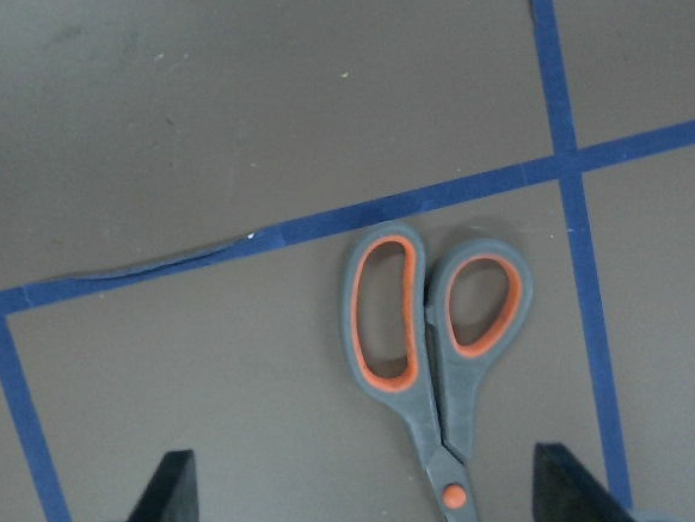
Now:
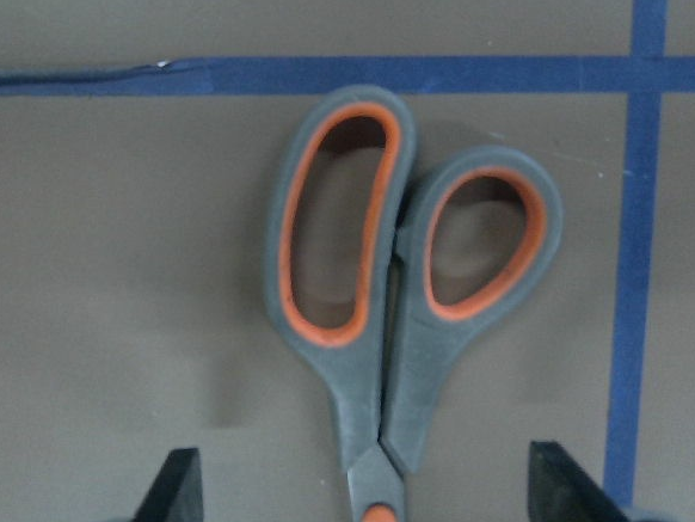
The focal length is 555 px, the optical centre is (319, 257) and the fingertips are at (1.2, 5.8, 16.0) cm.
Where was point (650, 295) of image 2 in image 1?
[603, 306]
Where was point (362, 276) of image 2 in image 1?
[409, 342]
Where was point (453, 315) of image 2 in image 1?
[473, 354]
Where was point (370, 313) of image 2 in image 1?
[419, 365]
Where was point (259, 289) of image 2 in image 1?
[344, 366]
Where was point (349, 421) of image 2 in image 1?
[420, 435]
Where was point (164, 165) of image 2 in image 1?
[263, 298]
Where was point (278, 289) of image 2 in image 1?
[357, 363]
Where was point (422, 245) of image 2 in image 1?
[443, 314]
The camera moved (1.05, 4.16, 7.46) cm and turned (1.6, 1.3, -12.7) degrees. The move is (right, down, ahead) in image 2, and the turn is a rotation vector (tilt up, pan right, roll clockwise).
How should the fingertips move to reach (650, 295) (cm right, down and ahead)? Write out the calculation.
Same point in image 1: (603, 306)
Lens distortion: small
Corrected for the turn = (603, 306) rotated by (-1.6, -1.3, 12.7) degrees = (569, 380)
Shift in y = 380 - 295 = 85 px
Pixels from centre = 380 - 257 = 123 px
Depth = (focal length * move down - pixels from centre * move ahead) / shift = (555 * 4.16 - 123 * 7.46) / 85 = (2308.8 - 917.58) / 85 = 1391.22 / 85 = 16.4 cm
Right of the camera = (x - centre x) * depth / focal length = (650 - 319) * 16.4 / 555 = 9.8 cm
Down from the camera = (y - centre y) * depth / focal length = (295 - 257) * 16.4 / 555 = 1.1 cm
From the fingertips = (right, down, depth) - fingertips = (9.8, 1.1, 16.4) - (1.2, 5.8, 16.0) = (8.6, -4.7, 0.4) cm
If I closed now, would that point be between the fingertips? no
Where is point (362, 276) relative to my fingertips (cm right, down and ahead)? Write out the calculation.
Same point in image 1: (409, 342)
Lens distortion: small
Corrected for the turn = (409, 342) rotated by (-1.6, -1.3, 12.7) degrees = (374, 374)
Shift in y = 374 - 276 = 98 px
Pixels from centre = 374 - 257 = 117 px
Depth = (focal length * move down - pixels from centre * move ahead) / shift = (555 * 4.16 - 117 * 7.46) / 98 = (2308.8 - 872.82) / 98 = 1435.98 / 98 = 14.7 cm
Right of the camera = (x - centre x) * depth / focal length = (362 - 319) * 14.7 / 555 = 1.1 cm
Down from the camera = (y - centre y) * depth / focal length = (276 - 257) * 14.7 / 555 = 0.5 cm
From the fingertips = (right, down, depth) - fingertips = (1.1, 0.5, 14.7) - (1.2, 5.8, 16.0) = (-0.1, -5.3, -1.3) cm
If I closed now, would that point be between the fingertips? no
